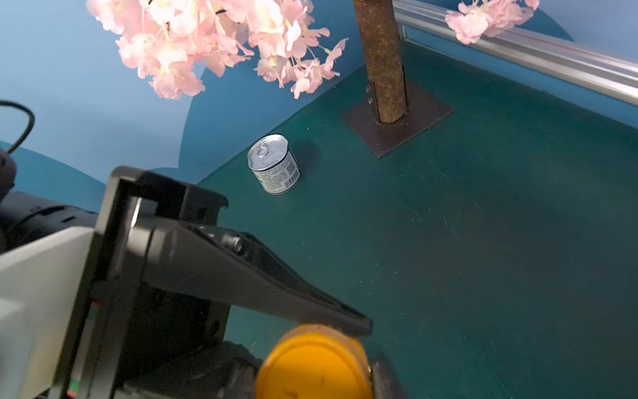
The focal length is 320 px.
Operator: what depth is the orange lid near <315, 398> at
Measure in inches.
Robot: 3.4 inches.
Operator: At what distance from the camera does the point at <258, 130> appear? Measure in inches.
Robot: 27.5 inches.
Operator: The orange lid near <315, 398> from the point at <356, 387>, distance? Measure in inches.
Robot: 0.4 inches.
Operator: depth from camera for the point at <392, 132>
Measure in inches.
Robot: 22.3 inches.
